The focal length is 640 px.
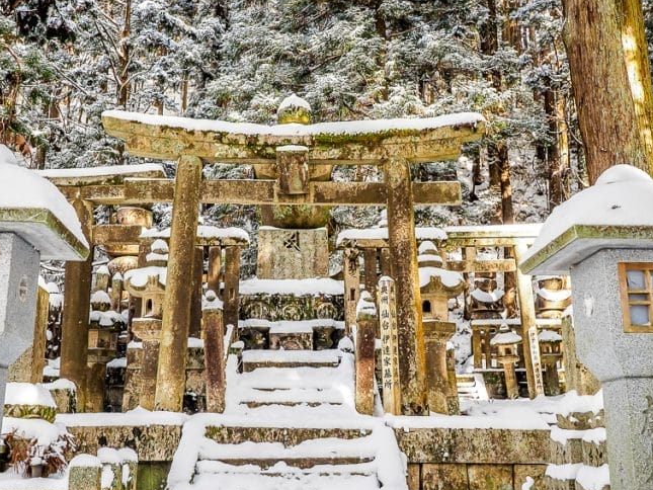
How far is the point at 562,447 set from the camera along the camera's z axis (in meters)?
5.70

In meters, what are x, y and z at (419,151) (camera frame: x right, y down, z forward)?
(1.26, -1.28, 8.77)

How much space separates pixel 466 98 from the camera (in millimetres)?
15801

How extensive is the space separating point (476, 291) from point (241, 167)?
842 cm

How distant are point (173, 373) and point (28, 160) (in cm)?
631

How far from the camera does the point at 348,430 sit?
704cm

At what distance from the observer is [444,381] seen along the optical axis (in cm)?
828

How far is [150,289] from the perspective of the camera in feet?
28.0

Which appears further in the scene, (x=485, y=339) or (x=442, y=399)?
(x=485, y=339)

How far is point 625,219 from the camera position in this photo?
3283 mm

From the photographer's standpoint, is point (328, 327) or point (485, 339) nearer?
point (328, 327)

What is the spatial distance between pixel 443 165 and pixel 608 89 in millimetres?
11463

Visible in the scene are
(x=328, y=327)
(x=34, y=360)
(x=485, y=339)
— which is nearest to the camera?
(x=34, y=360)

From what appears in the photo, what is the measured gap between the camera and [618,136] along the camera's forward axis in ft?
21.1

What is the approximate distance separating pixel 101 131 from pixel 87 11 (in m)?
3.57

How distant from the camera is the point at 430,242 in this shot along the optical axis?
994cm

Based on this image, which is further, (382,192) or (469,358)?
(469,358)

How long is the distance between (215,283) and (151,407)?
9.08ft

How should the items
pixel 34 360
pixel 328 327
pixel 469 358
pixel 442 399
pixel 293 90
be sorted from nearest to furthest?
pixel 34 360, pixel 442 399, pixel 328 327, pixel 293 90, pixel 469 358

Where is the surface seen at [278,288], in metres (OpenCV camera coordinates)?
(-0.86, 0.77, 11.43)

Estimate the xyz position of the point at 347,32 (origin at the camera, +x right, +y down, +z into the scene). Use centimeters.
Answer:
(54, -549, 1652)

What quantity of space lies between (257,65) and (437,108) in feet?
17.3

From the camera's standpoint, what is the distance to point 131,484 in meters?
5.58
